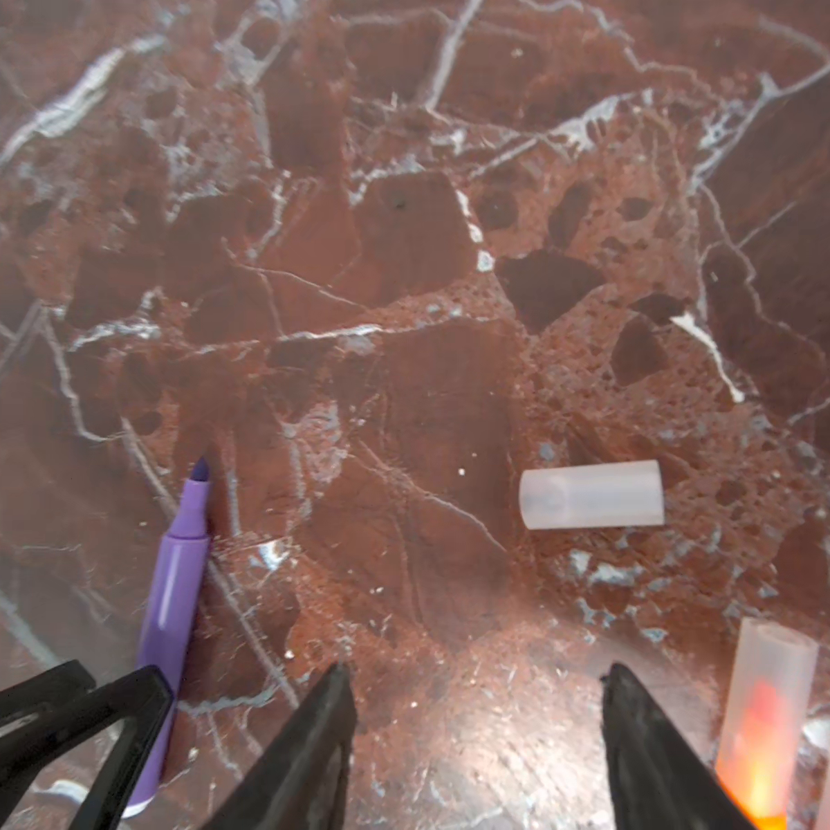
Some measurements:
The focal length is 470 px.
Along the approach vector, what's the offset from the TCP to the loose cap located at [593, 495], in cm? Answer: 4cm
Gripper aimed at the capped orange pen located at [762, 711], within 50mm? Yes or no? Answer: No
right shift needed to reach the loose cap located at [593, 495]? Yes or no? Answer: Yes
